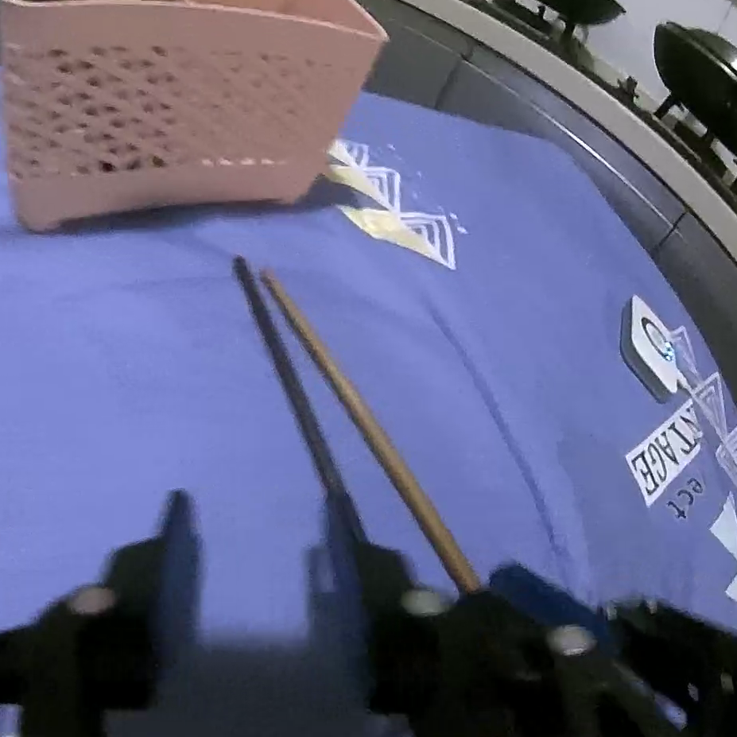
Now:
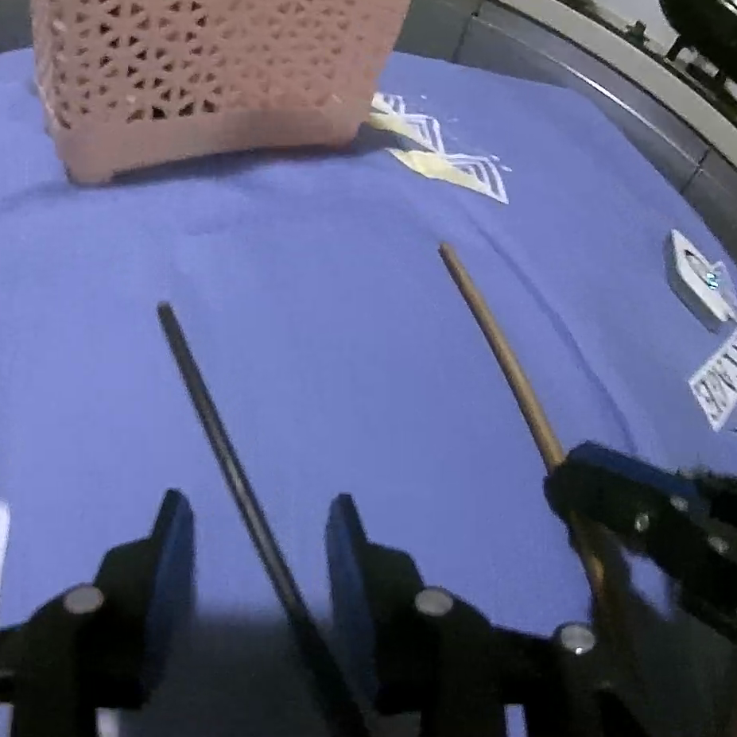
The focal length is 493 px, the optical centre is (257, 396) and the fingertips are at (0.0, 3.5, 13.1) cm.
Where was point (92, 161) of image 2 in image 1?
[40, 210]
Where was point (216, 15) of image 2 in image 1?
[168, 74]
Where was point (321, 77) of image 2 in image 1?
[273, 137]
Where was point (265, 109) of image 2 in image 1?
[213, 166]
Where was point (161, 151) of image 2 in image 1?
[109, 202]
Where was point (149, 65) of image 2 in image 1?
[99, 121]
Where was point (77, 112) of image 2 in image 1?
[27, 163]
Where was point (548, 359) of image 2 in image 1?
[470, 439]
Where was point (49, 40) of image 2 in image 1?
[6, 88]
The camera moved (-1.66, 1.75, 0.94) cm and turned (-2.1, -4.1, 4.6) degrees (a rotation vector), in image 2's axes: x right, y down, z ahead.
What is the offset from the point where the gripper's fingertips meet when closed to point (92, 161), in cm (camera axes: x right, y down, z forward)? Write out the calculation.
Match in image 1: (40, 210)
Lens distortion: too large to triangulate
Depth ≈ 17.6 cm
Right of the camera ≈ -6.7 cm
Down from the camera ≈ -9.5 cm
From the fingertips = (right, down, depth) - fingertips = (-6.7, -9.5, 17.6) - (0.0, 3.5, 13.1) = (-6.7, -13.0, 4.5) cm
If I closed now, would that point be between the fingertips? no
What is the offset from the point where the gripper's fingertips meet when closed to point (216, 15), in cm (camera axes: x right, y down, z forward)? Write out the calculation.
Match in image 1: (168, 74)
Lens distortion: too large to triangulate
Depth ≈ 14.1 cm
Right of the camera ≈ -1.5 cm
Down from the camera ≈ -14.0 cm
From the fingertips = (right, down, depth) - fingertips = (-1.5, -14.0, 14.1) - (0.0, 3.5, 13.1) = (-1.5, -17.5, 1.0) cm
If I closed now, would that point be between the fingertips? no
